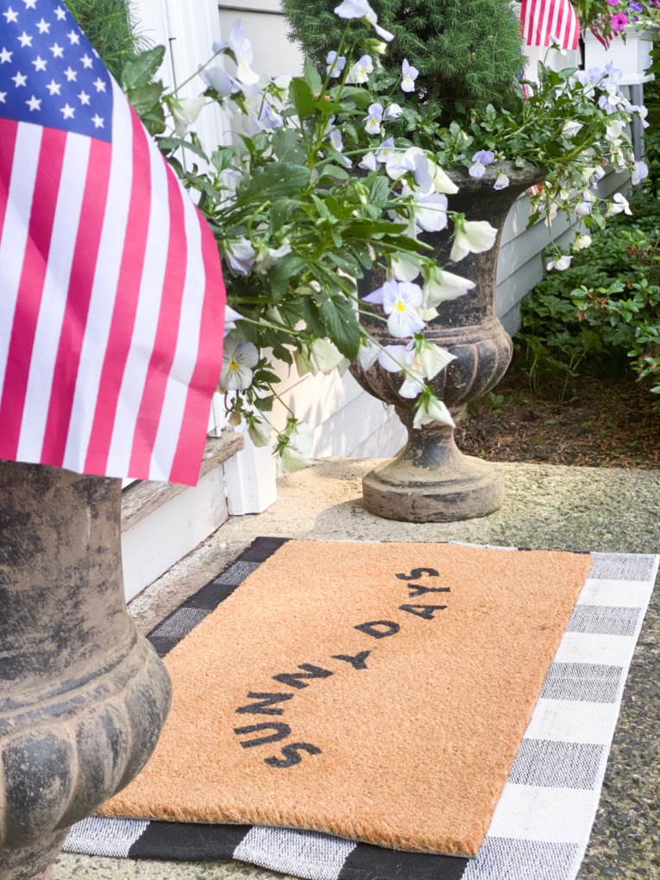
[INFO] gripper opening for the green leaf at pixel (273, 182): 0.03m
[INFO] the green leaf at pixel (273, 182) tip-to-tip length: 0.07m
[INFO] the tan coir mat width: 0.41m
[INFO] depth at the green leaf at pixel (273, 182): 1.37m
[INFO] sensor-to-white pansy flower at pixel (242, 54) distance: 1.42m
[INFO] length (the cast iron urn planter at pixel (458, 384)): 0.60m
